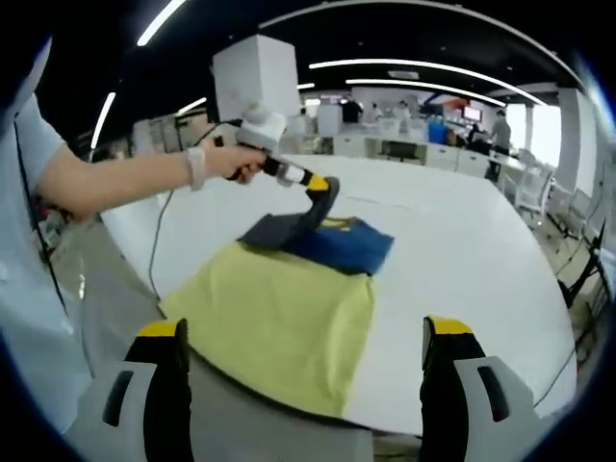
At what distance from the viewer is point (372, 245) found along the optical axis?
1.369ft

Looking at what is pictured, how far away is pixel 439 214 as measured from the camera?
1.697 feet

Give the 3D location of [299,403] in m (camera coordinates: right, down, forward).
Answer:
(-0.005, 0.201, 0.177)

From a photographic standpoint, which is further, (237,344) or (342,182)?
(342,182)

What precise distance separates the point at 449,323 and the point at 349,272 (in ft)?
0.92

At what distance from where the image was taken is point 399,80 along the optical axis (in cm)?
419.7

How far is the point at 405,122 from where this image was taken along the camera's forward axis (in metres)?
1.96

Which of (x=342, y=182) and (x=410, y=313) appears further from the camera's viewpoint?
(x=342, y=182)

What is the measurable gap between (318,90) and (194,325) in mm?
6588

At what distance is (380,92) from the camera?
472.3 cm

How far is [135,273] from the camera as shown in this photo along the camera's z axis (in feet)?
1.31

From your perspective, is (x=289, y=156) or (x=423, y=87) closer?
(x=289, y=156)

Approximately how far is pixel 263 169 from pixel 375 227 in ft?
1.03

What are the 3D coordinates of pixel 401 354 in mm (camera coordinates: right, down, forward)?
(131, 165, 215)

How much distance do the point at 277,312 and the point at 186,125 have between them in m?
6.55

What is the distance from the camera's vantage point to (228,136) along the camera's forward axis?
9.894ft

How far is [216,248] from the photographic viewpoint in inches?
18.56

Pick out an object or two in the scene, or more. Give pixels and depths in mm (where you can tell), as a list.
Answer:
- white wristband (196, 167): 250 mm
- light blue short sleeve (21, 144)
